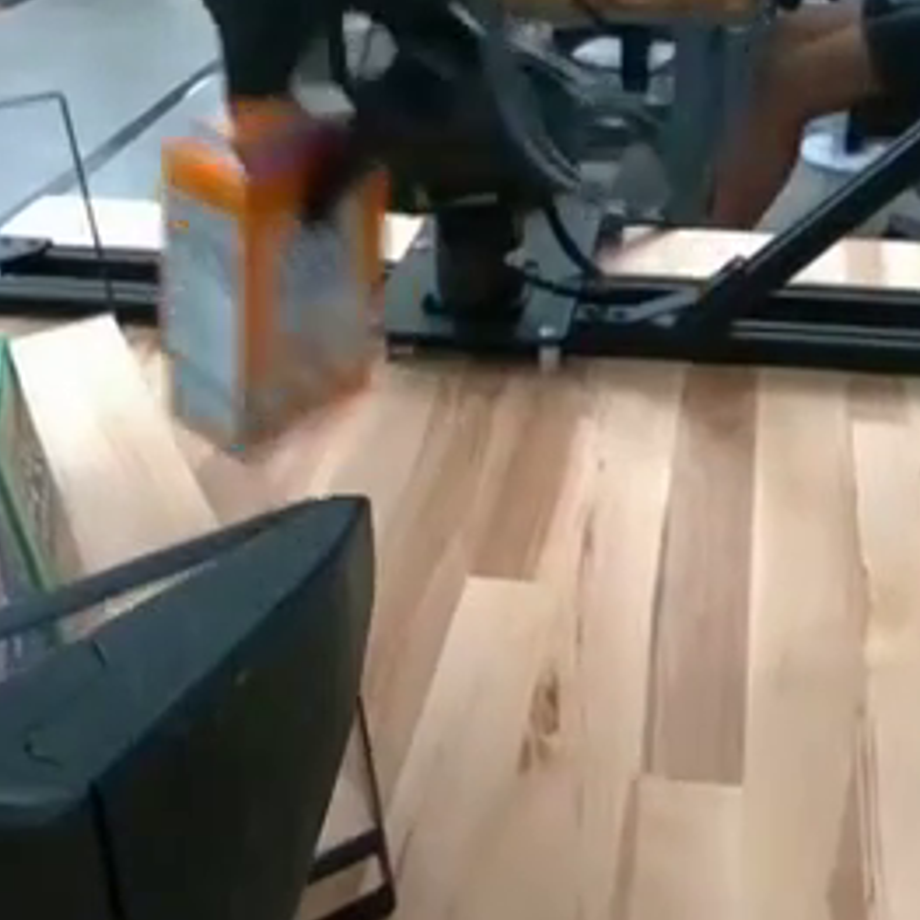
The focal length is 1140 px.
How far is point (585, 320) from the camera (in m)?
0.711
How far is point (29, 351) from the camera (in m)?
0.627
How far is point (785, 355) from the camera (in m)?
0.699
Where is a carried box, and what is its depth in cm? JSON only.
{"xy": [274, 274], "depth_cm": 39.8}
